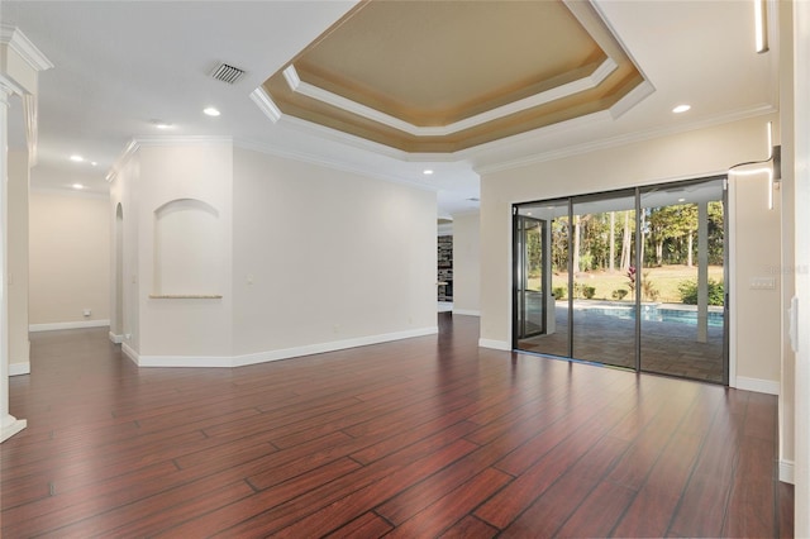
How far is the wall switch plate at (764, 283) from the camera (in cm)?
400.4
